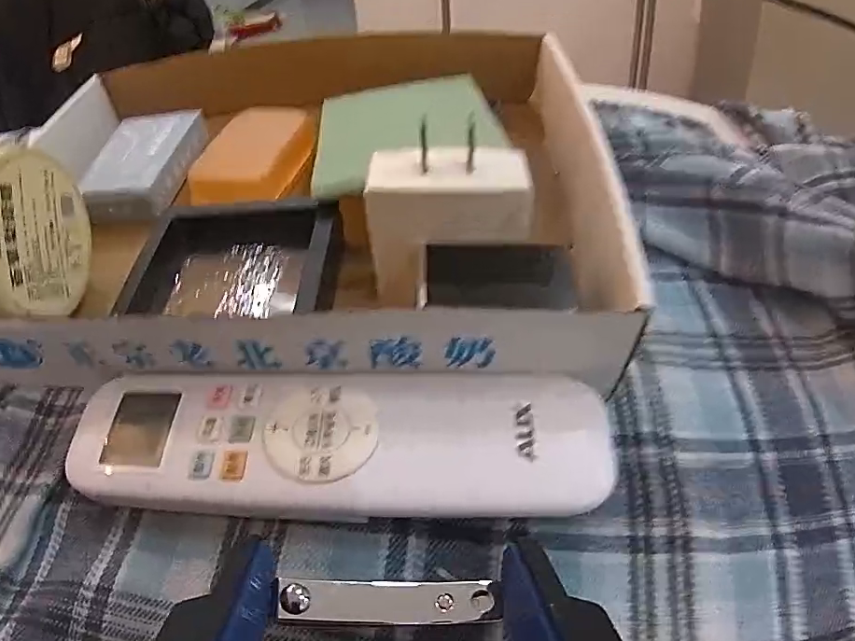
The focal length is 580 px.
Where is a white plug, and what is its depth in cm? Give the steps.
Position in the image: (443, 200)
Opposite edges: (367, 230), (534, 212)
Span in pixels = sqrt((534 - 367)**2 + (230 - 212)**2) = 168 px
Physical span ~ 4.6 cm
Distance from the camera = focal length * physical span / span in pixels = 580 * 4.6 / 168 = 15.9 cm
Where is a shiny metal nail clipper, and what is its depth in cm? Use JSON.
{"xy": [385, 602], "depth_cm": 12.6}
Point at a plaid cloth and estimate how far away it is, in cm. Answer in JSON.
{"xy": [805, 526], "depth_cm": 12.5}
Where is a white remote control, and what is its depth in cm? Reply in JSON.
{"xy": [345, 445], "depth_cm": 13.7}
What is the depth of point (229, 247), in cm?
19.6
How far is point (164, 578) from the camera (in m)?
0.135
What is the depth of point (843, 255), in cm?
14.2
